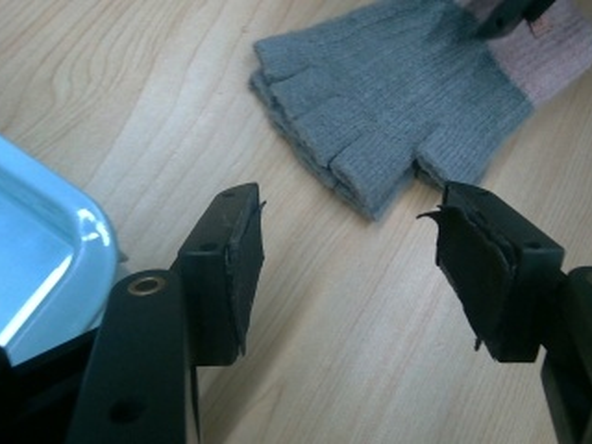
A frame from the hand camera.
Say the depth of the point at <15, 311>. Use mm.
157 mm

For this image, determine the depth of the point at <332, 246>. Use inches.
7.1 in

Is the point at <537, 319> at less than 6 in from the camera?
yes

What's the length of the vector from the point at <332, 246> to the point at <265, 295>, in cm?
3.6 cm

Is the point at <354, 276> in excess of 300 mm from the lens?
no

